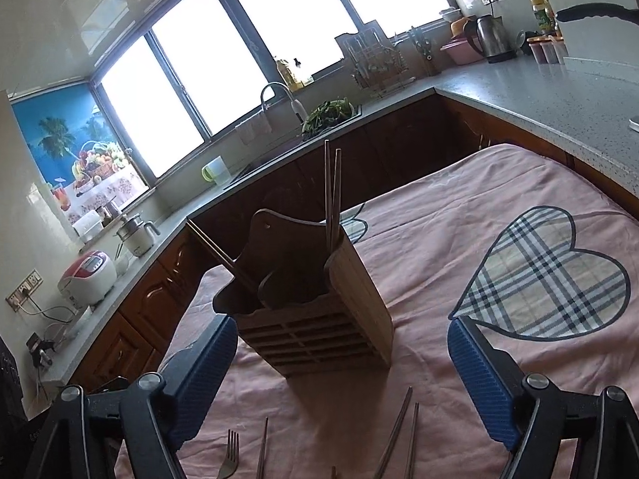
If the kettle located at 497,49 is to end up where the chopstick located at 399,420 is now, must it go right or left in the camera view? Answer in JSON.
Answer:
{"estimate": "left"}
In 'from the camera, the sink tap located at 298,110 is on the ___ of the chopstick located at 399,420', which option is incorrect, right or left? Answer in JSON.
Answer:
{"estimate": "right"}
Pushing the rice cooker located at 89,278 over toward the sink tap located at 298,110: left or right, camera view? Answer in JSON.
Answer:
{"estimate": "right"}
If the photo is rotated 90 degrees clockwise, which ends up farther left: the rice cooker located at 89,278 or the kettle located at 497,49? Answer in JSON.
Answer:
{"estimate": "the rice cooker"}
If this photo were rotated 180 degrees, which side would the rice cooker located at 89,278 be on, right or left? Answer in JSON.
Answer:
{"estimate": "right"}
Does `assert z(the kettle located at 497,49) <= z(the chopstick located at 399,420)` pass, with z the distance along the camera's optical axis? Answer in JSON.
Answer:
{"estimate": "no"}
